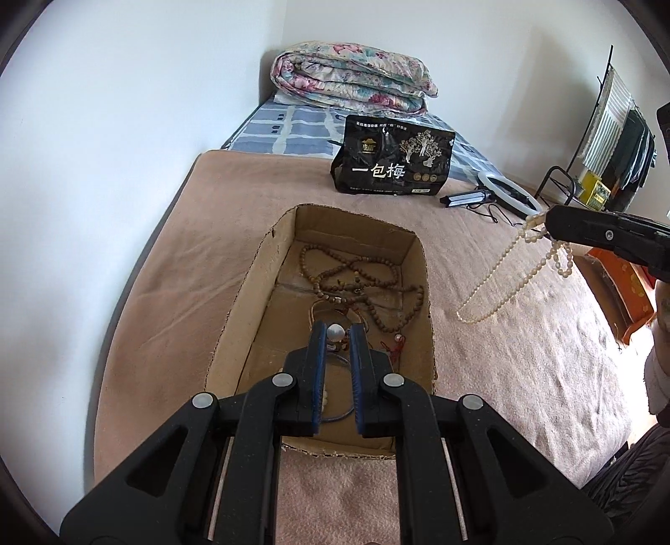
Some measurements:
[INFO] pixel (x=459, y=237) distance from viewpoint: 443 mm
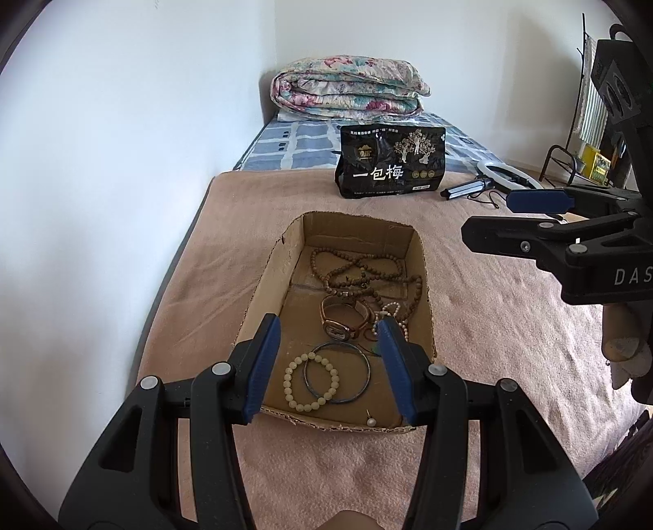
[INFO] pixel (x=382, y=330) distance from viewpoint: 113 mm
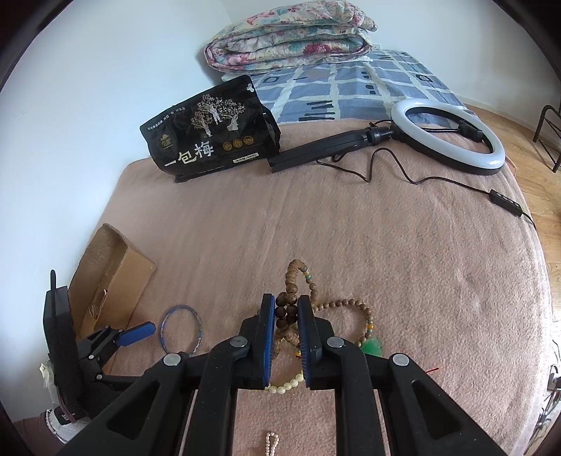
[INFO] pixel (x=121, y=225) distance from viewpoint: 395 mm
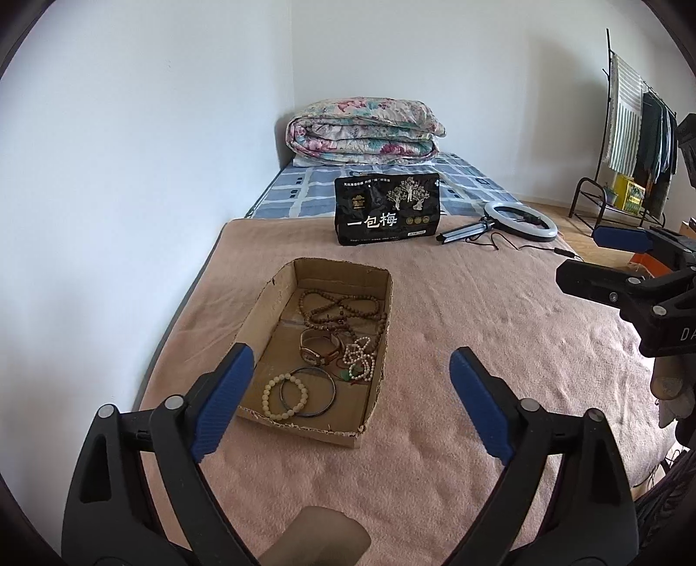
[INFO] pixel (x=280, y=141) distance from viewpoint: 1160 mm
